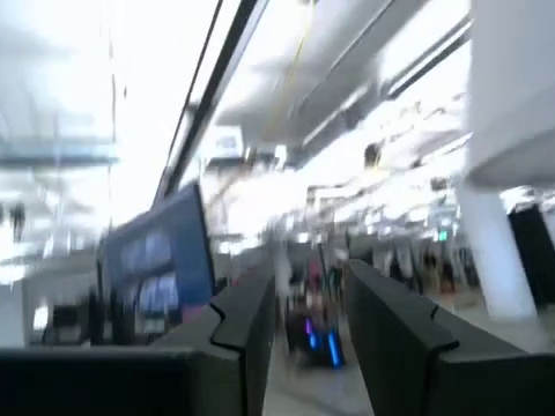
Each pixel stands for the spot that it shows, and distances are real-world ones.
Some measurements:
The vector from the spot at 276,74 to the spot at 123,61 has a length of 4.3ft.
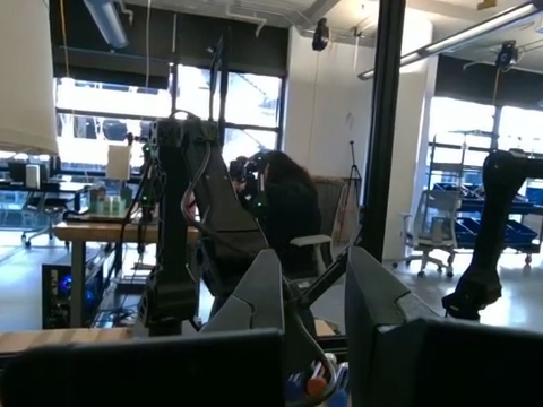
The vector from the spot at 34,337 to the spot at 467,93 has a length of 17.3ft.
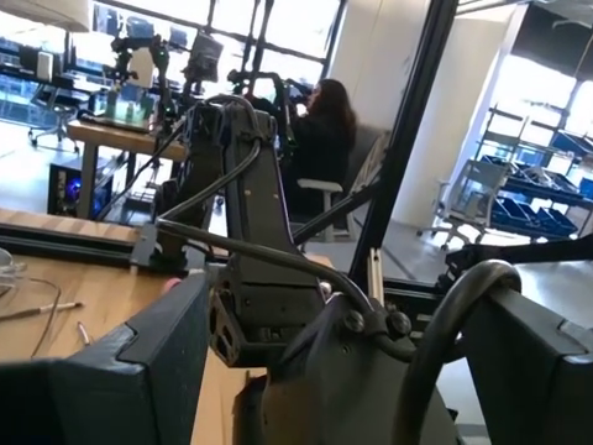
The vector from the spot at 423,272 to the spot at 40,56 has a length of 12.1ft.
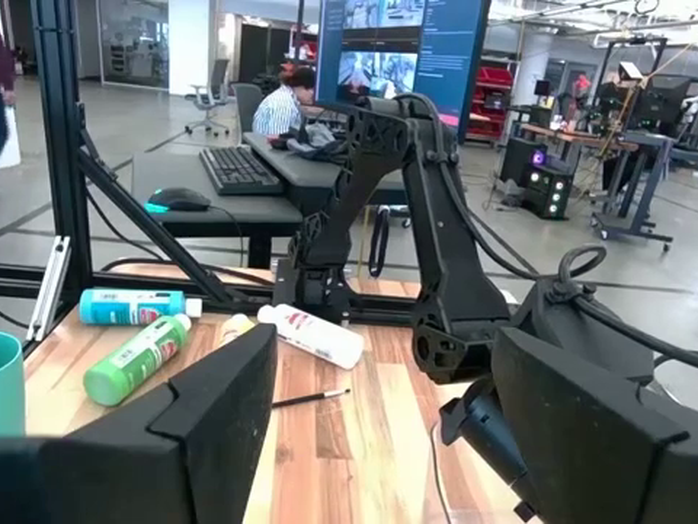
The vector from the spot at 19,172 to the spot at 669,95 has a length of 18.3ft.
